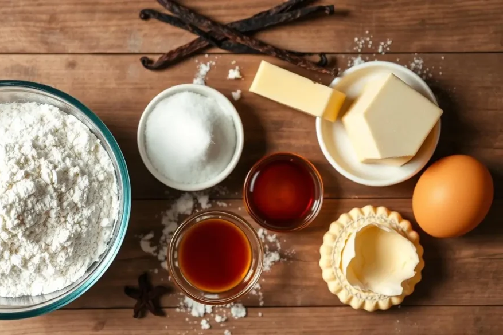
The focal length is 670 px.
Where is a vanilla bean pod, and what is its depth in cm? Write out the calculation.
Position in the image: (205, 35)
Opposite edges: (140, 12), (323, 65)
Apparent size = √((323 − 140)² + (65 − 12)²) = 191 px
Actual size ≈ 13.1 cm
Depth = focal length × actual size ÷ apparent size = 670 × 13.1 ÷ 191 = 46.0 cm
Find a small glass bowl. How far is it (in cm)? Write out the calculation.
Position in the image: (233, 291)
Opposite edges: (168, 259), (262, 260)
Apparent size = √((262 − 168)² + (260 − 259)²) = 94 px
Actual size ≈ 6.3 cm
Depth = focal length × actual size ÷ apparent size = 670 × 6.3 ÷ 94 = 44.9 cm
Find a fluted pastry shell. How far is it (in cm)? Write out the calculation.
Position in the image: (339, 244)
Opposite edges: (357, 308), (372, 207)
Apparent size = √((372 − 357)² + (308 − 207)²) = 102 px
Actual size ≈ 7.0 cm
Depth = focal length × actual size ÷ apparent size = 670 × 7.0 ÷ 102 = 46.0 cm
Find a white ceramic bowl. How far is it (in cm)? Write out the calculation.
Position in the image: (341, 141)
Opposite edges: (369, 185), (375, 61)
Apparent size = √((375 − 369)² + (185 − 61)²) = 124 px
Actual size ≈ 8.5 cm
Depth = focal length × actual size ÷ apparent size = 670 × 8.5 ÷ 124 = 45.9 cm
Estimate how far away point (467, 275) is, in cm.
46.6
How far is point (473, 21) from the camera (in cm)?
46.4
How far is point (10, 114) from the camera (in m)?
0.41
